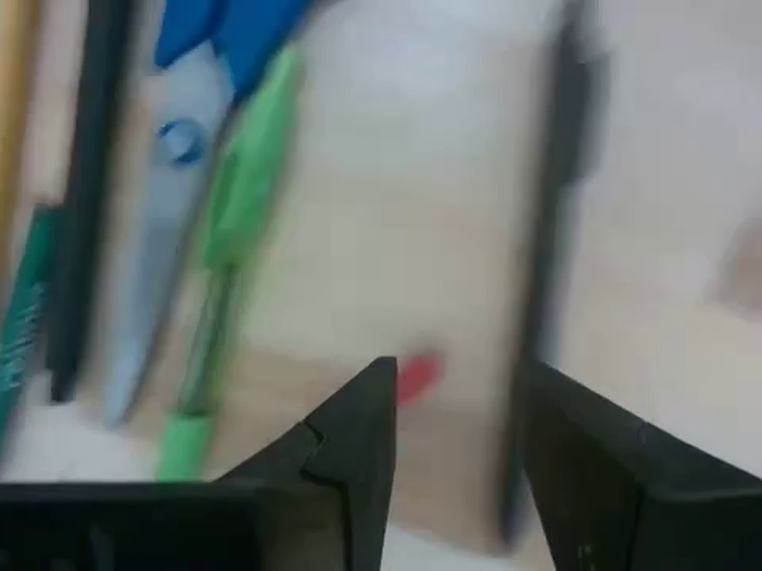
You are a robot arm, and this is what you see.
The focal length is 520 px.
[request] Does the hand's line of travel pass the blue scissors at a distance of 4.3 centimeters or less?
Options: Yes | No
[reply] No
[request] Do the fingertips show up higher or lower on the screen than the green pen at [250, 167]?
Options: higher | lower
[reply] lower
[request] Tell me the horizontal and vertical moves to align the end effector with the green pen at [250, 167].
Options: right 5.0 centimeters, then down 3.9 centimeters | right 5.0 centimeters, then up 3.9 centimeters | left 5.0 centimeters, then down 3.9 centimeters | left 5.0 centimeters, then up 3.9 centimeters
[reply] left 5.0 centimeters, then up 3.9 centimeters
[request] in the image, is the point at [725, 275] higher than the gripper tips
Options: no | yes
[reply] yes
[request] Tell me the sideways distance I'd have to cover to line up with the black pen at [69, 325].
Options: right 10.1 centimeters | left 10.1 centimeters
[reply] left 10.1 centimeters
